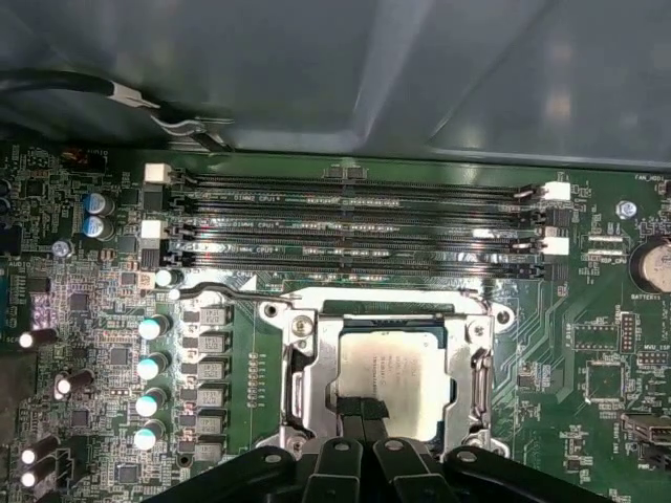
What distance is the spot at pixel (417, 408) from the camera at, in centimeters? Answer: About 16.2 cm
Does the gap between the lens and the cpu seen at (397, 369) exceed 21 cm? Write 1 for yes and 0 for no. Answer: 0
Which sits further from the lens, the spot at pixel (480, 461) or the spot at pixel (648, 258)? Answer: The spot at pixel (648, 258)
